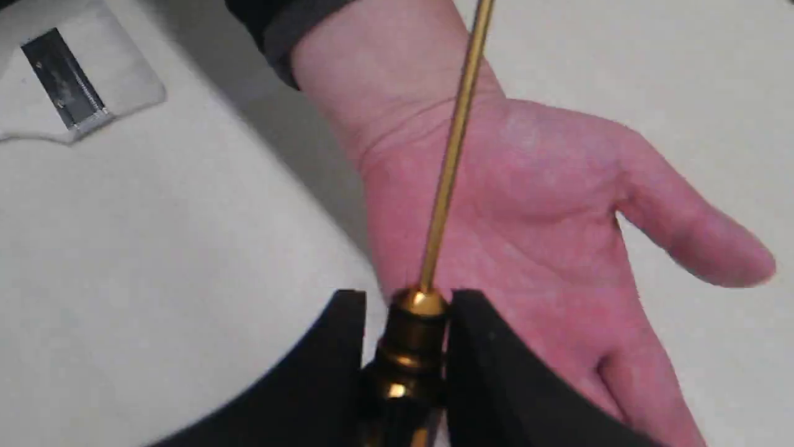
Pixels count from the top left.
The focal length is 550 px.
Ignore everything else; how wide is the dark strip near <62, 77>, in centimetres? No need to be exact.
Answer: ~3cm
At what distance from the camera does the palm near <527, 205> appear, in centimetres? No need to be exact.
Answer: ~17cm
